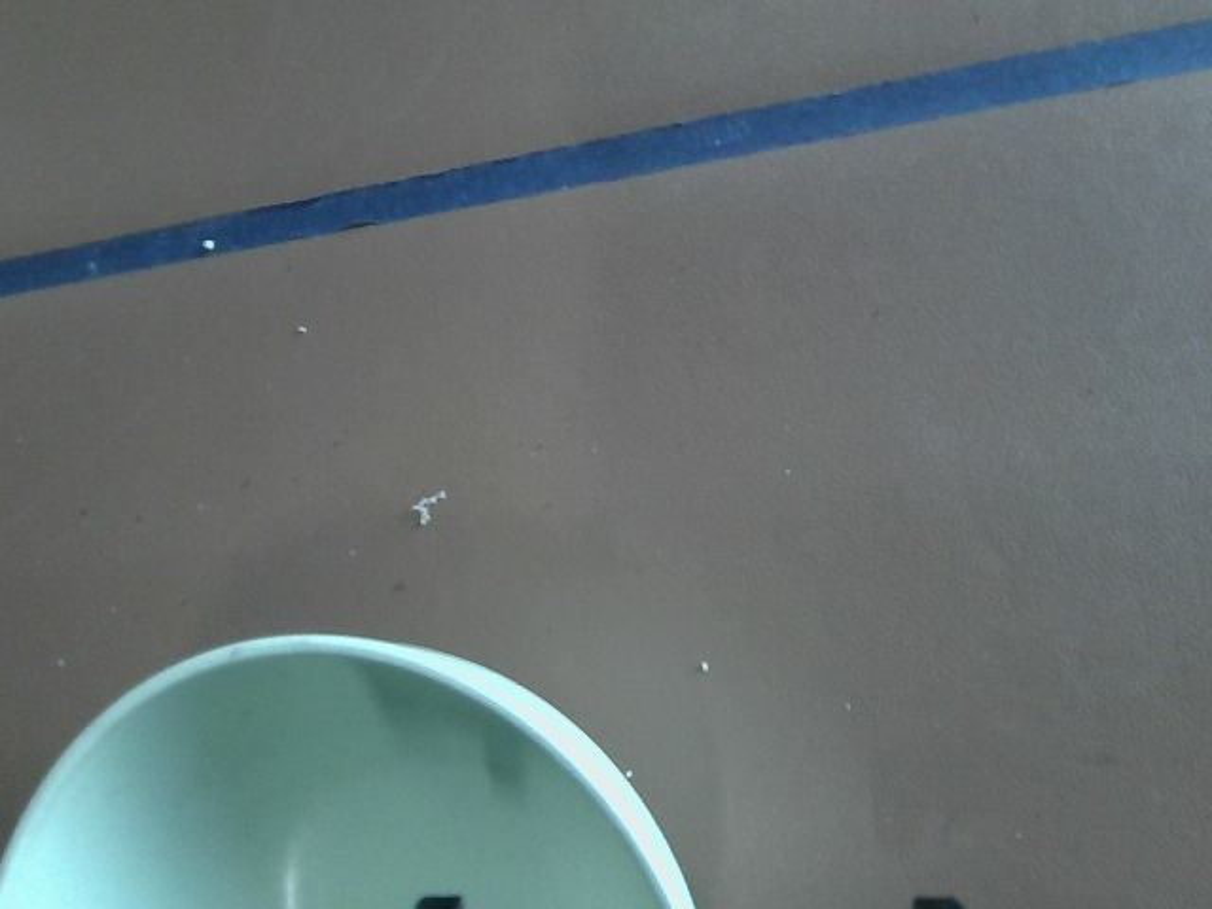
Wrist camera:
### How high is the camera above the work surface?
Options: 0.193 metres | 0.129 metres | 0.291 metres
0.193 metres

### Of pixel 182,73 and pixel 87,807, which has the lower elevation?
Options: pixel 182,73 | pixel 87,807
pixel 182,73

